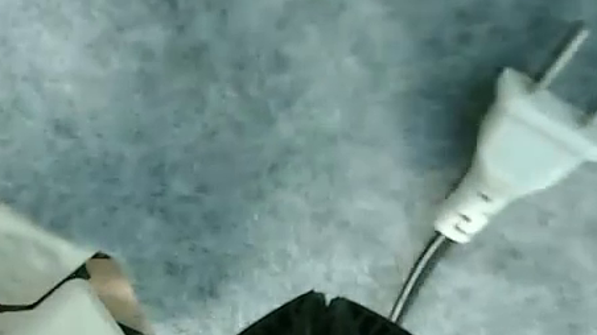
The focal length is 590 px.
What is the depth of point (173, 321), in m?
0.18
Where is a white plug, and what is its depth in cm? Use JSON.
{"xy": [535, 139], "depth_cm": 12.4}
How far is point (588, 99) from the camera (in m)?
0.12
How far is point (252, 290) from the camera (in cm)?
16.6
